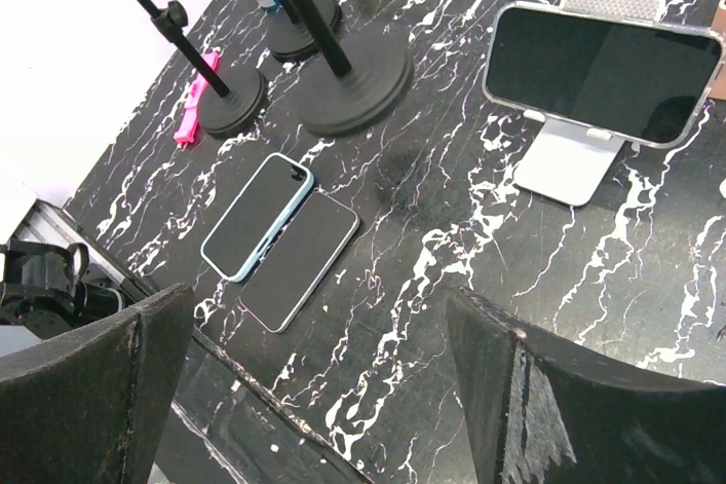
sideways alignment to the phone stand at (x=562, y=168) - Right by 202 millimeters
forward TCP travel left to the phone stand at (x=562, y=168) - 210 millimeters
